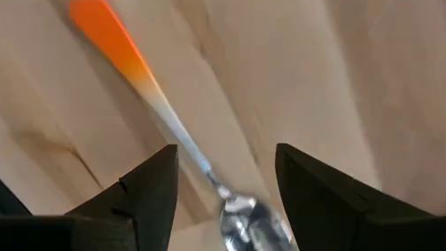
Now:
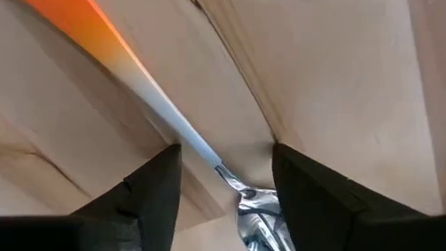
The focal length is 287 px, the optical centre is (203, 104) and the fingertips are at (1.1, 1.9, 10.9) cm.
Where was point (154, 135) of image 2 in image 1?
[161, 141]
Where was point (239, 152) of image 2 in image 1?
[225, 160]
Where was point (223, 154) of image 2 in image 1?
[212, 161]
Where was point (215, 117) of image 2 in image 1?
[208, 129]
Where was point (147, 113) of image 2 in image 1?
[159, 124]
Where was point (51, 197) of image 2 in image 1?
[76, 192]
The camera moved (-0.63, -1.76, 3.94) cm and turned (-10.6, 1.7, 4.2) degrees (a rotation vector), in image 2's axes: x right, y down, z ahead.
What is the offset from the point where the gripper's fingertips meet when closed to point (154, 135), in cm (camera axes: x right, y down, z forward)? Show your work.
Same point in image 1: (161, 141)
Lens distortion: small
Without the rotation = (161, 141) rotated by (10.6, -1.7, -4.2) degrees = (153, 91)
Disparity in y = 91 - 135 = -44 px
Pixels from centre = 91 - 104 = -13 px
Depth = (focal length × move down - pixels from centre × move ahead) / disparity = (287 × (-1.76) - (-13) × 3.94) / (-44) = (-505.12 - (-51.22)) / (-44) = -453.9 / (-44) = 10.3 cm
Right of the camera = (x - centre x) × depth / focal length = (154 - 203) × 10.3 / 287 = -1.8 cm
Down from the camera = (y - centre y) × depth / focal length = (135 - 104) × 10.3 / 287 = 1.1 cm
Offset = (right, down, depth) - fingertips = (-1.8, 1.1, 10.3) - (1.1, 1.9, 10.9) = (-2.9, -0.8, -0.6) cm
Would the fingertips close on that exact spot? maybe
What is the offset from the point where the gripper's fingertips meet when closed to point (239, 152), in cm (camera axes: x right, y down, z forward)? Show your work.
Same point in image 1: (225, 160)
Lens distortion: small
Without the rotation = (225, 160) rotated by (10.6, -1.7, -4.2) degrees = (218, 105)
Disparity in y = 105 - 152 = -47 px
Pixels from centre = 105 - 104 = 1 px
Depth = (focal length × move down - pixels from centre × move ahead) / disparity = (287 × (-1.76) - 1 × 3.94) / (-47) = (-505.12 - 3.94) / (-47) = -509.06 / (-47) = 10.8 cm
Right of the camera = (x - centre x) × depth / focal length = (239 - 203) × 10.8 / 287 = 1.4 cm
Down from the camera = (y - centre y) × depth / focal length = (152 - 104) × 10.8 / 287 = 1.8 cm
Offset = (right, down, depth) - fingertips = (1.4, 1.8, 10.8) - (1.1, 1.9, 10.9) = (0.3, -0.1, -0.1) cm
Would the fingertips close on that exact spot? yes
